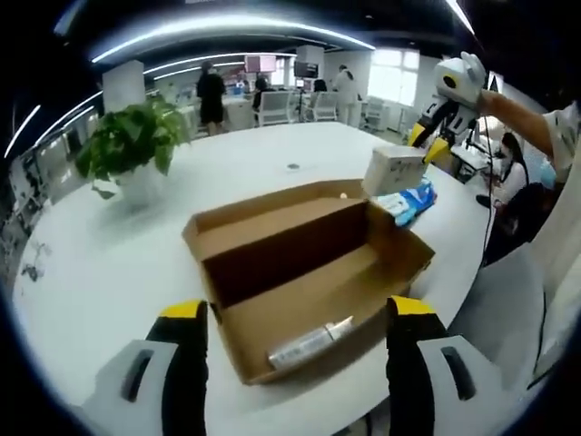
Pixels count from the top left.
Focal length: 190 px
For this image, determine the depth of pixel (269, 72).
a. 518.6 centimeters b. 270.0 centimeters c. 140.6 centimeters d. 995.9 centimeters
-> b
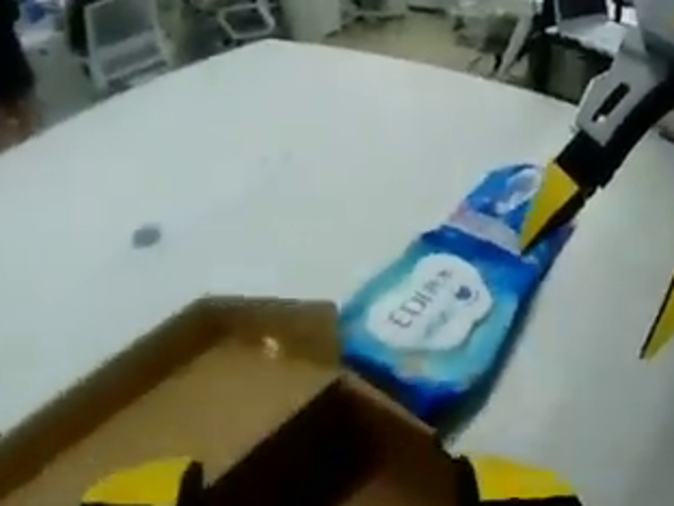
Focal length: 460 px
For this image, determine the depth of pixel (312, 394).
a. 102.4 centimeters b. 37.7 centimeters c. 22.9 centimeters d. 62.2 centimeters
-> c
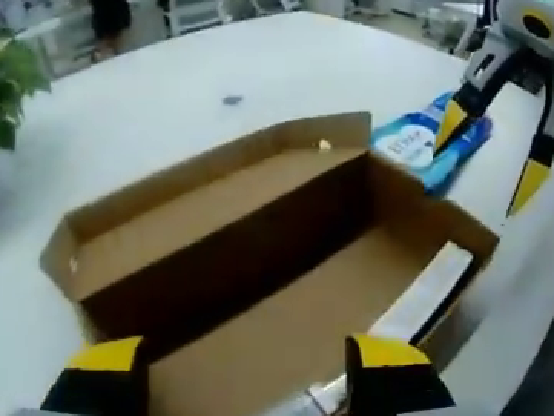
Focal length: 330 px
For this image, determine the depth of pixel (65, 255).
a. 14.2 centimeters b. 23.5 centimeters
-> b
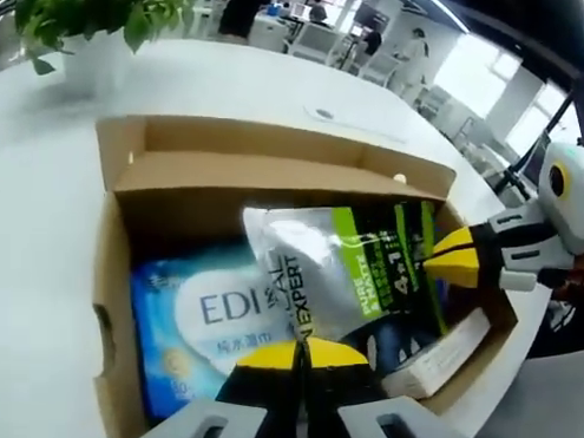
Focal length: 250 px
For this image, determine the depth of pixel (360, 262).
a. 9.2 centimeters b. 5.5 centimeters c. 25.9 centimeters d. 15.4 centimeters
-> d
